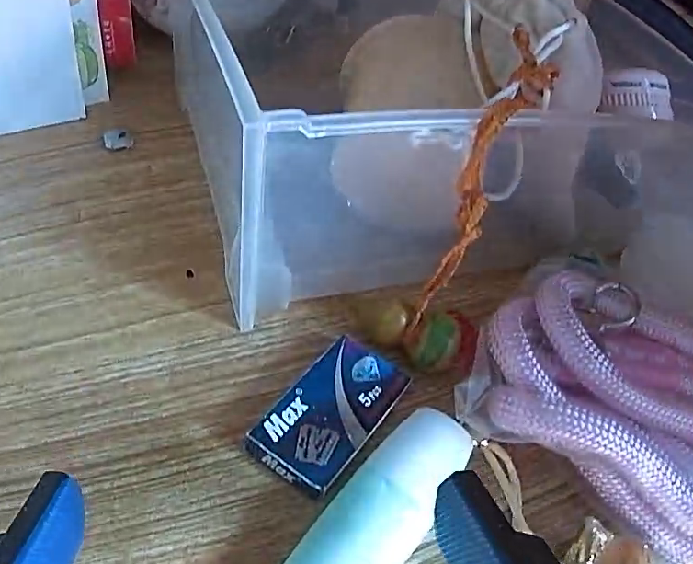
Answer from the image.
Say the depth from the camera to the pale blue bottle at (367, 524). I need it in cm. 13.0 cm
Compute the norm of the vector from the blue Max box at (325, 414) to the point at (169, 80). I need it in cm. 21.1 cm
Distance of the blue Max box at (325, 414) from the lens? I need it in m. 0.156 m
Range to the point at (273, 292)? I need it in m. 0.177 m
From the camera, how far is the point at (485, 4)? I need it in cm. 17.9 cm
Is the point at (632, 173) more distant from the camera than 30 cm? No
